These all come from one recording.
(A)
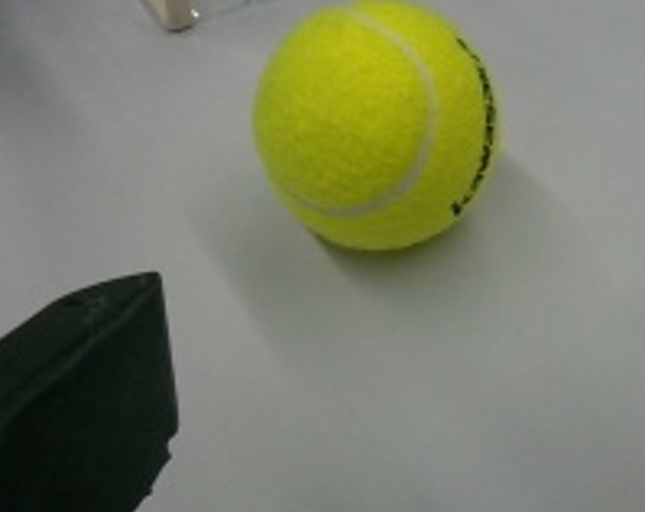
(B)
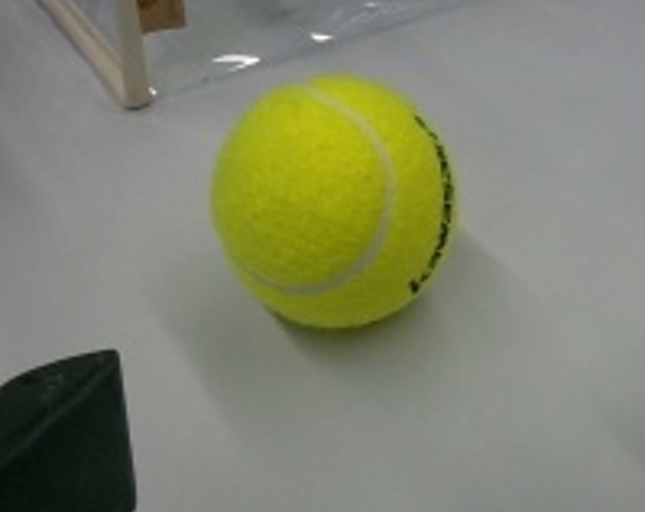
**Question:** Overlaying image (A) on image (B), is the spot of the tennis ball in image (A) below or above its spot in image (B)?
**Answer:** above

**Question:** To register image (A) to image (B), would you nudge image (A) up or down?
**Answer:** down

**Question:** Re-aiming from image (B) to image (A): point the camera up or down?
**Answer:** down

